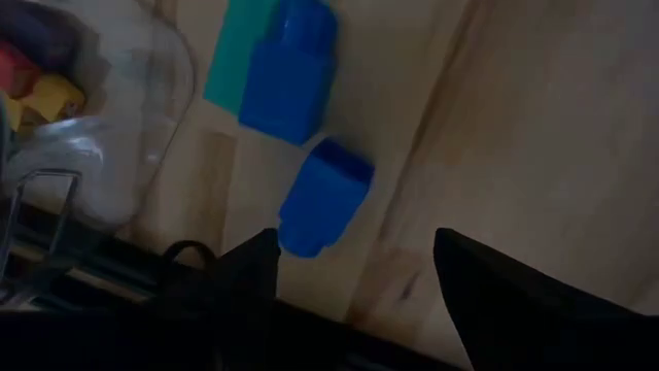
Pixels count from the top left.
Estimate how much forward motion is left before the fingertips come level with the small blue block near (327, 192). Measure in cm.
Something like 4.9 centimetres.

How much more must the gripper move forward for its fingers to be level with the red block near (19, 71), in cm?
That'd be 8.6 centimetres.

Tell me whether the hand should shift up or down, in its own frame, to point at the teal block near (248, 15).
Move up.

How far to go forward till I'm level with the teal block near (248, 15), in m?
0.069 metres from the fingertips.

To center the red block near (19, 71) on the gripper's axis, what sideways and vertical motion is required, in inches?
You'd move 6.8 inches to the left and 2.1 inches up.

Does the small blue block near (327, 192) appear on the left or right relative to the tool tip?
Left, no doubt.

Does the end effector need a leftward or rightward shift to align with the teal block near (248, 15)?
Left, no doubt.

